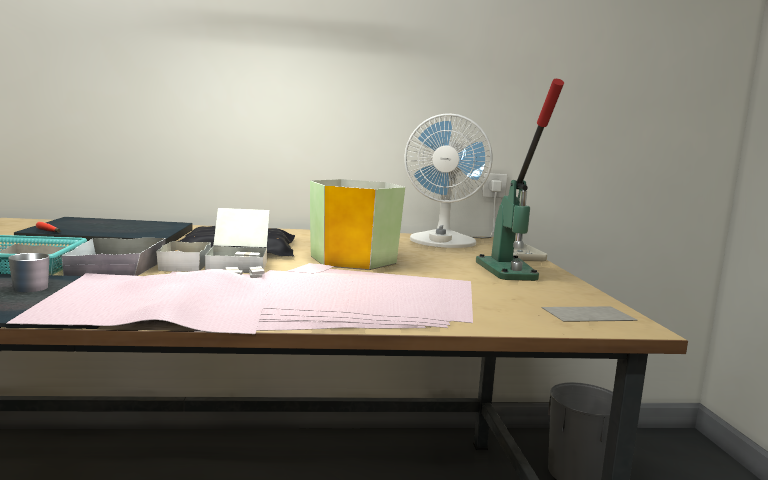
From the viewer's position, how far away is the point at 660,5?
2064 mm

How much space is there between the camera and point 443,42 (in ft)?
6.575

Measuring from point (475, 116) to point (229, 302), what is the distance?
1257mm

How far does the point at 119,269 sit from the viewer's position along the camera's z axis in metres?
1.251

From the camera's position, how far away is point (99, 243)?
4.539ft

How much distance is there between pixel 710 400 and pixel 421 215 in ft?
4.430

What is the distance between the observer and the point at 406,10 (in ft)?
6.468

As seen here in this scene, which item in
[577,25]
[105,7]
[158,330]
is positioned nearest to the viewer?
[158,330]

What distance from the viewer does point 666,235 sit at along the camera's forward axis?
2225 mm

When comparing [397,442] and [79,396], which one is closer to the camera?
[79,396]

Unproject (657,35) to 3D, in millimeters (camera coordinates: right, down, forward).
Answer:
(952, -712, 2082)

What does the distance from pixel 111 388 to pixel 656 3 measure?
2317 mm

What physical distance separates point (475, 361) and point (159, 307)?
147.3 cm

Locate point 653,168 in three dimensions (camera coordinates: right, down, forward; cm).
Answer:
(97.8, -26.0, 217.1)

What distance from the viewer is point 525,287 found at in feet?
4.542

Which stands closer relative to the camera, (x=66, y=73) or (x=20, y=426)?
(x=66, y=73)

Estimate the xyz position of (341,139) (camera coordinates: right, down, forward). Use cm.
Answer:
(-14.4, -34.0, 202.5)

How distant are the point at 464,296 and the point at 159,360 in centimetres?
129.9

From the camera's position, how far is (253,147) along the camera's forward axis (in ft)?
6.552

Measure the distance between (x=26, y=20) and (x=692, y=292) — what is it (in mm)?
2483

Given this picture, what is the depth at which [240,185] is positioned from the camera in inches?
79.34

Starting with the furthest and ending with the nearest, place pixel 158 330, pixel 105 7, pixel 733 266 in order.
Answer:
pixel 733 266 > pixel 105 7 > pixel 158 330

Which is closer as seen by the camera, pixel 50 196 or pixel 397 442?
pixel 50 196
